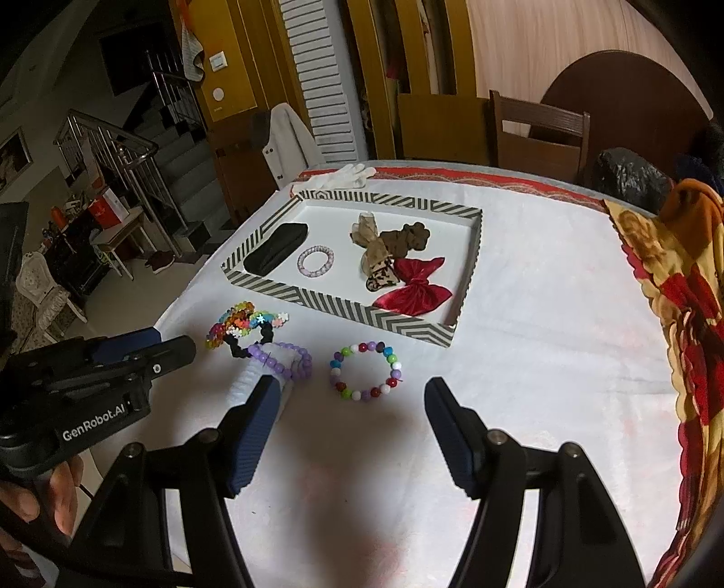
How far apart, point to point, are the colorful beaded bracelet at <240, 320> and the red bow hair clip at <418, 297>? That's roughly 214mm.
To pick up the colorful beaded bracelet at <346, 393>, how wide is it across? Around 69mm across.
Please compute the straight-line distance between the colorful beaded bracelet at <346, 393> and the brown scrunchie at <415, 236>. Best guess: 229mm.
